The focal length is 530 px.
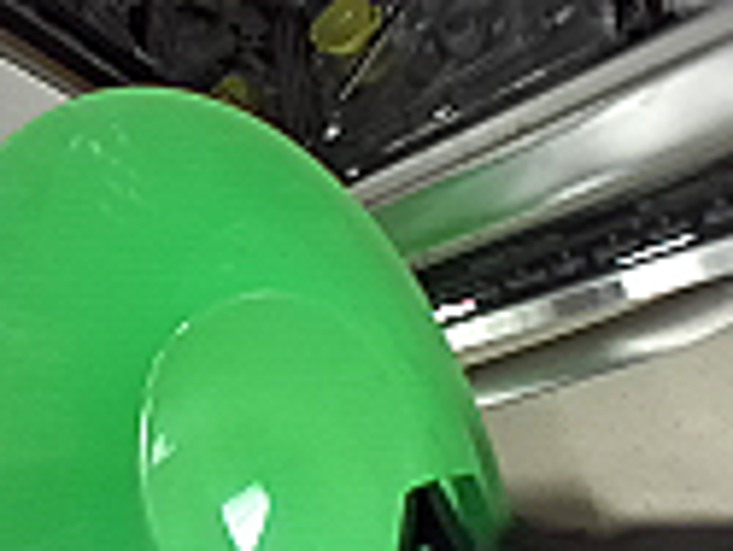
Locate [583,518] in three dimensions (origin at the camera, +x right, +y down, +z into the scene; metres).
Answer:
(0.317, 0.356, 0.772)

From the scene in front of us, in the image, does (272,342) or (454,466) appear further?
(272,342)

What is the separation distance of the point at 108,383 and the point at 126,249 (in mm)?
53

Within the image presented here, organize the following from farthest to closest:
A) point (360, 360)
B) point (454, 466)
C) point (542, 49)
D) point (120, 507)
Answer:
1. point (542, 49)
2. point (120, 507)
3. point (360, 360)
4. point (454, 466)

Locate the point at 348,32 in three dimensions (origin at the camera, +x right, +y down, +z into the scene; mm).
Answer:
(-31, -427, 928)

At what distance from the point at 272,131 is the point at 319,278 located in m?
0.045

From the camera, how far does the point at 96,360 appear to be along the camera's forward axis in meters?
0.188

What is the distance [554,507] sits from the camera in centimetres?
78.6

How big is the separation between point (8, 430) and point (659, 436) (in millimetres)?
804

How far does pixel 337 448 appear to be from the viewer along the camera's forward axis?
0.170m

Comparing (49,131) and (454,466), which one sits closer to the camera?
(454,466)

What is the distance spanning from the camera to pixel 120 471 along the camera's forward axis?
0.194 meters

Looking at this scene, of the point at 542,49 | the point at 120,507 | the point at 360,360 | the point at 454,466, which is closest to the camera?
the point at 454,466

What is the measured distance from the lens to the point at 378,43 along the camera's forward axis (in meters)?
0.902

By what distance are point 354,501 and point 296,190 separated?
0.322ft

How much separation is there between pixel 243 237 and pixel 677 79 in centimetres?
16.9

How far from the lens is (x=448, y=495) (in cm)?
10.5

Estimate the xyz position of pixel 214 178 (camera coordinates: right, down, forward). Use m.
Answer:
(-0.043, -0.027, 0.149)

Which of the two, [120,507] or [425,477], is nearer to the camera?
[425,477]

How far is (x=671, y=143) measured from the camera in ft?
0.701

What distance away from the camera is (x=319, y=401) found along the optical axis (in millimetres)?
173

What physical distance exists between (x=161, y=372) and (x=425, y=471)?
0.108 metres

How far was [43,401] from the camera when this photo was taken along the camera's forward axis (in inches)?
7.16
